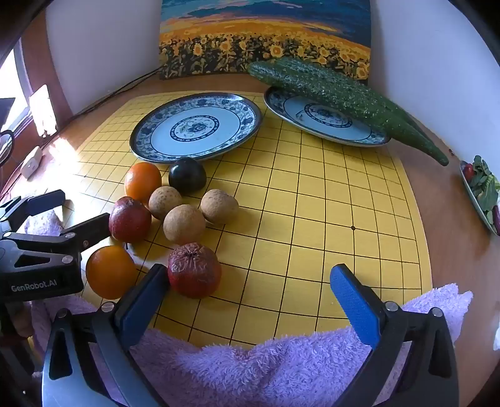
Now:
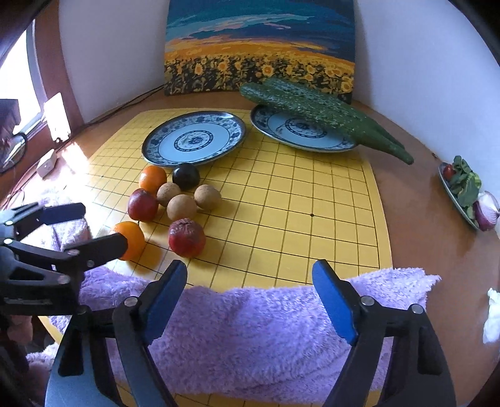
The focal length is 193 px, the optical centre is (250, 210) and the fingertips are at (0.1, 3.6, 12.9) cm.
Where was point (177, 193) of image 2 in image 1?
[177, 203]
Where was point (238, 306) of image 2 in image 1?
[276, 364]
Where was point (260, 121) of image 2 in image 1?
[275, 104]
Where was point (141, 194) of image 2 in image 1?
[127, 207]
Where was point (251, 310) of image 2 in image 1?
[292, 367]
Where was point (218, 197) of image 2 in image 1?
[234, 208]
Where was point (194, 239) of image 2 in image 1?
[206, 278]
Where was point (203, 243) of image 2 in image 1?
[218, 277]
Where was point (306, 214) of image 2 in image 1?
[346, 226]
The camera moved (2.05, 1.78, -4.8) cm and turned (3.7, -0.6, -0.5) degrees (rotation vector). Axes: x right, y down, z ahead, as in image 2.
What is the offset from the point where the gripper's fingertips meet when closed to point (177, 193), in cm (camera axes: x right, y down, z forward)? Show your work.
In image 1: (177, 203)
Lens distortion: small
Corrected for the turn = (177, 203) rotated by (-3.7, 0.6, 0.5) degrees = (179, 215)
Parallax in y = 215 − 193 = 22 px
Pixels from centre = 215 − 210 = 5 px
Depth = (focal length × move down − pixels from centre × move ahead) ÷ parallax = (193 × 1.78 − 5 × (-4.8)) ÷ 22 = (343.54 − (-24)) ÷ 22 = 367.54 ÷ 22 = 16.7 cm
Right of the camera ≈ -6.7 cm
Down from the camera ≈ -1.5 cm
Offset = (right, down, depth) − fingertips = (-6.7, -1.5, 16.7) − (0.1, 3.6, 12.9) = (-6.8, -5.1, 3.8) cm
Would closing now pinch that exact spot? no
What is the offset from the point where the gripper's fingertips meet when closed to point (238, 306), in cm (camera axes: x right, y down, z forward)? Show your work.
In image 1: (276, 364)
Lens distortion: too large to triangulate
Depth ≈ 11.4 cm
Right of the camera ≈ -0.8 cm
Down from the camera ≈ 6.2 cm
Offset = (right, down, depth) − fingertips = (-0.8, 6.2, 11.4) − (0.1, 3.6, 12.9) = (-0.9, 2.6, -1.5) cm
Would closing now pinch that exact spot? no
